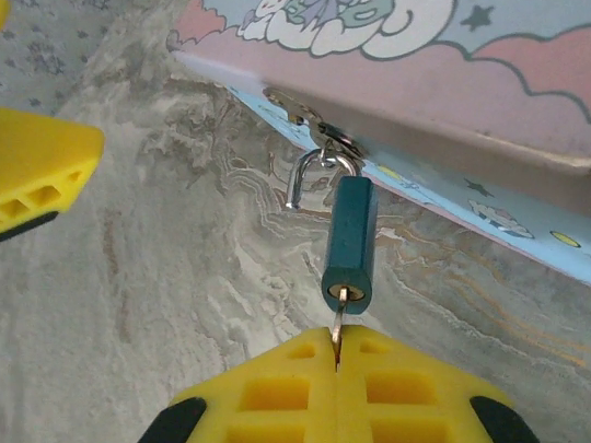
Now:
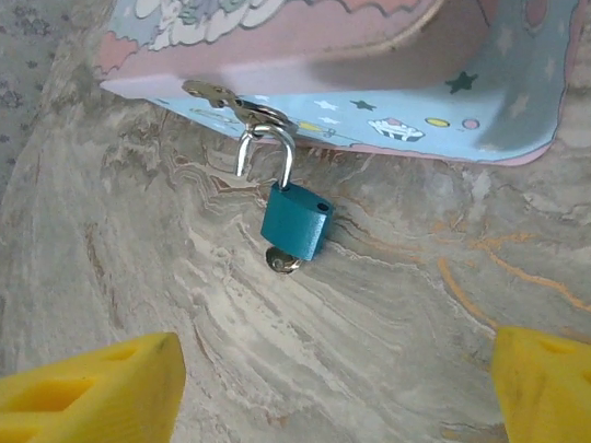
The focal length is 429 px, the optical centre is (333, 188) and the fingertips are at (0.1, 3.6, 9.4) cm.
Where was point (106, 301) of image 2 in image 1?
[115, 305]
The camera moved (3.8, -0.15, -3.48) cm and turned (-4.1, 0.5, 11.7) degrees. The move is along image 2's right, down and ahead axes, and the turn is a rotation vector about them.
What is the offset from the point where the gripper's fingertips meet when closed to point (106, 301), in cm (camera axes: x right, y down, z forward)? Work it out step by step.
Same point in image 1: (115, 305)
Lens distortion: small
With the camera's turn undone = (115, 305) rotated by (4.1, -0.5, -11.7) degrees = (140, 314)
Parallax in x = 140 - 106 = 34 px
Pixels from centre = 140 - 333 = -193 px
Depth = (focal length × move right - pixels from centre × move ahead) / parallax = (429 × 3.8 - (-193) × (-3.48)) / 34 = (1630.2 - 671.64) / 34 = 958.56 / 34 = 28.2 cm
Right of the camera ≈ -15.1 cm
Down from the camera ≈ 7.5 cm
From the fingertips = (right, down, depth) - fingertips = (-15.1, 7.5, 28.2) - (0.1, 3.6, 9.4) = (-15.2, 3.9, 18.8) cm
Between the fingers? no
